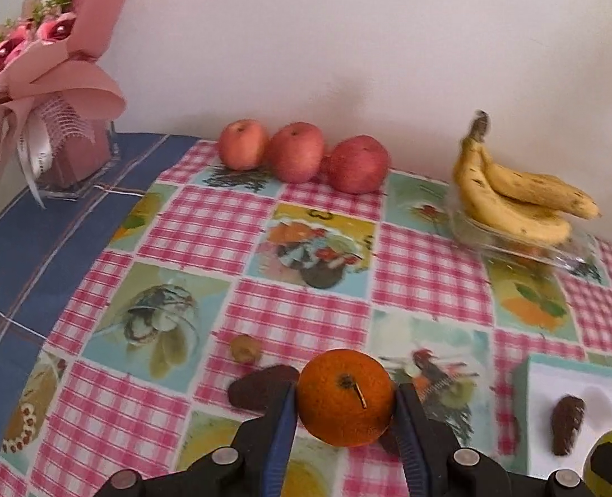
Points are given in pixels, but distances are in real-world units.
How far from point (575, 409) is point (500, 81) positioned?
39.5 centimetres

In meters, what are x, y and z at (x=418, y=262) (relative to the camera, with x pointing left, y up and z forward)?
(-0.118, -0.013, 0.347)

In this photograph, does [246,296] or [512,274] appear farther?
[512,274]

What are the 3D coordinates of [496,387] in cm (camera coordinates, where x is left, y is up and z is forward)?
(-16.8, -11.8, 25.1)

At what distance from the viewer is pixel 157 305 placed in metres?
0.296

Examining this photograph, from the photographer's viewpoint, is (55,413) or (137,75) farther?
(137,75)

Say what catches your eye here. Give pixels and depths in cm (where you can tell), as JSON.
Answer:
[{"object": "clear dish", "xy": [518, 247]}, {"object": "stemmed orange", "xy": [345, 398], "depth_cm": 9.7}]

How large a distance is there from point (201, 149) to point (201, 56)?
148mm

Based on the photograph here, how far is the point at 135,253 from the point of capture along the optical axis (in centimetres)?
33.8

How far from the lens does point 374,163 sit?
0.399m

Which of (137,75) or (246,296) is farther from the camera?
(137,75)

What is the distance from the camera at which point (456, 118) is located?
1.363 ft

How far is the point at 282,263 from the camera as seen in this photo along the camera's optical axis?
1.095 ft

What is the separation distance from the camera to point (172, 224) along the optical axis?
36.7cm

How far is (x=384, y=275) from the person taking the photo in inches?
13.03

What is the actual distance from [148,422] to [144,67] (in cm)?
51.3

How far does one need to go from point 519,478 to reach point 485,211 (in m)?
0.312

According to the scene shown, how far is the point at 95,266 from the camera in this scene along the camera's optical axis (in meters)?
0.325
